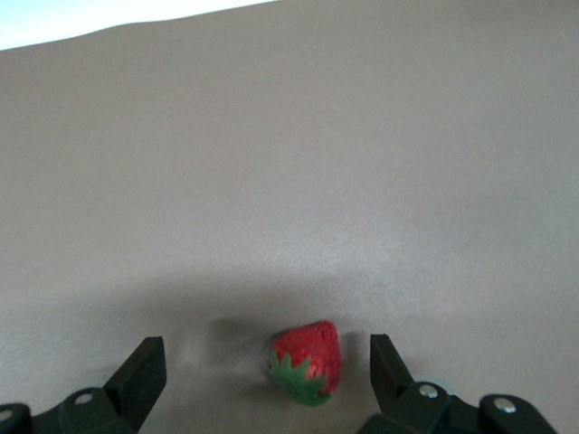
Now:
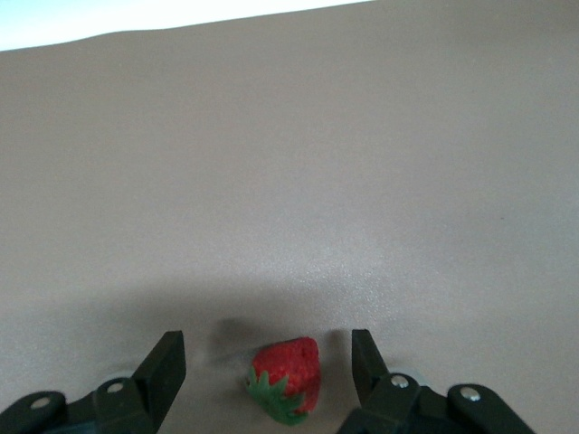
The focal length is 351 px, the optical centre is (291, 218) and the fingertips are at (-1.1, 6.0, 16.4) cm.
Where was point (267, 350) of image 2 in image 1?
[287, 334]
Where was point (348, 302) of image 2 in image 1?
[365, 285]
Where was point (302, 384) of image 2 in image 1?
[324, 366]
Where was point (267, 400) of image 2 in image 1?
[290, 383]
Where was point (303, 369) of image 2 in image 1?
[324, 351]
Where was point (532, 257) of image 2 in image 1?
[548, 235]
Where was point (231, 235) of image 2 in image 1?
[246, 223]
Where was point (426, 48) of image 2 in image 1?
[435, 28]
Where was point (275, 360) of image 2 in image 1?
[296, 343]
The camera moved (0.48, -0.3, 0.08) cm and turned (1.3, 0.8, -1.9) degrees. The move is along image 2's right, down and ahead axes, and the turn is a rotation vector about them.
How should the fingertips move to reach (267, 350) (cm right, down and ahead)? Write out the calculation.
In image 1: (287, 334)
Lens distortion: small
With the camera's turn undone = (287, 334) rotated by (-1.3, -0.8, 1.9) degrees = (278, 343)
Parallax in x = 278 - 267 = 11 px
Pixels from centre = 278 - 291 = -13 px
Depth = (focal length * move right - pixels from centre * move ahead) / parallax = (351 * 0.48 - (-13) * 0.08) / 11 = (168.48 - (-1.04)) / 11 = 169.52 / 11 = 15.4 cm
Right of the camera = (x - centre x) * depth / focal length = (267 - 291) * 15.4 / 351 = -1.1 cm
Down from the camera = (y - centre y) * depth / focal length = (350 - 218) * 15.4 / 351 = 5.8 cm
Offset = (right, down, depth) - fingertips = (-1.1, 5.8, 15.4) - (-1.1, 6.0, 16.4) = (0.0, -0.2, -1.0) cm
Between the fingers? yes
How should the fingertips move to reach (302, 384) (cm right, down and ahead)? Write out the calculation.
In image 1: (324, 366)
Lens distortion: small
With the camera's turn undone = (324, 366) rotated by (-1.3, -0.8, 1.9) degrees = (314, 376)
Parallax in x = 314 - 302 = 12 px
Pixels from centre = 314 - 291 = 23 px
Depth = (focal length * move right - pixels from centre * move ahead) / parallax = (351 * 0.48 - 23 * 0.08) / 12 = (168.48 - 1.84) / 12 = 166.64 / 12 = 13.9 cm
Right of the camera = (x - centre x) * depth / focal length = (302 - 291) * 13.9 / 351 = 0.4 cm
Down from the camera = (y - centre y) * depth / focal length = (384 - 218) * 13.9 / 351 = 6.6 cm
Offset = (right, down, depth) - fingertips = (0.4, 6.6, 13.9) - (-1.1, 6.0, 16.4) = (1.5, 0.6, -2.5) cm
Between the fingers? maybe
